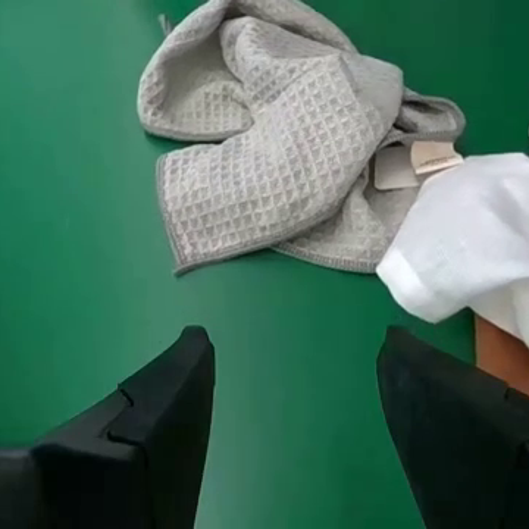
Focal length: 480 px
The grey waffle towel @ (275, 132) lies roughly 0.194m from the fingertips.
